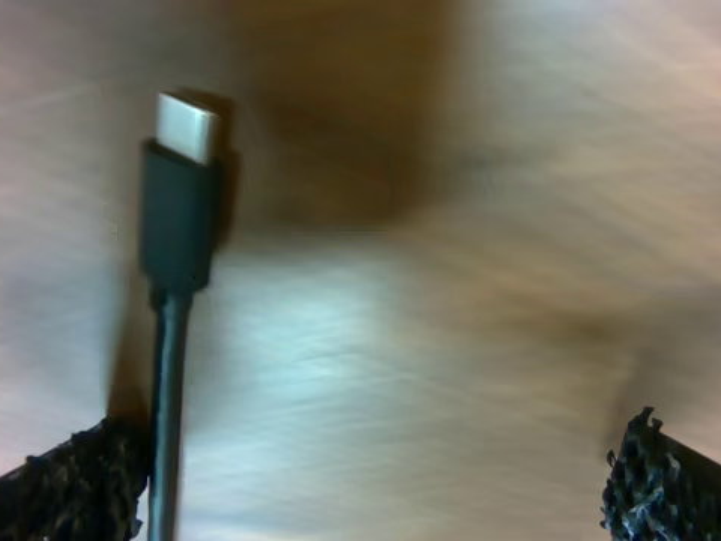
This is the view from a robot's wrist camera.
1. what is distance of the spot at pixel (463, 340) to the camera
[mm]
89 mm
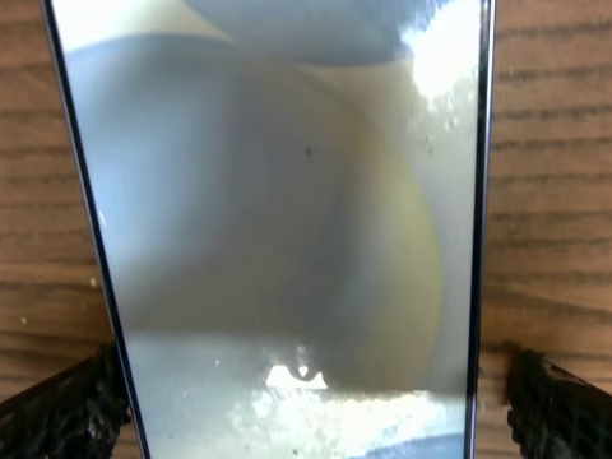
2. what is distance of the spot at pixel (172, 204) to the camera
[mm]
84 mm
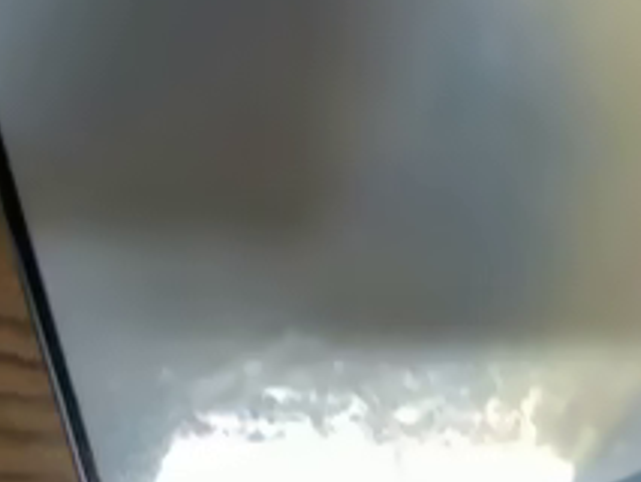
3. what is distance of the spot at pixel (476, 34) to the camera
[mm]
95 mm
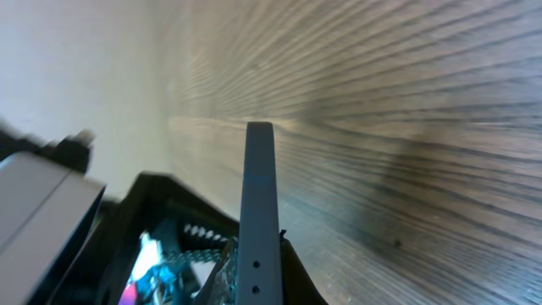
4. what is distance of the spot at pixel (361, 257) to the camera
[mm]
189 mm
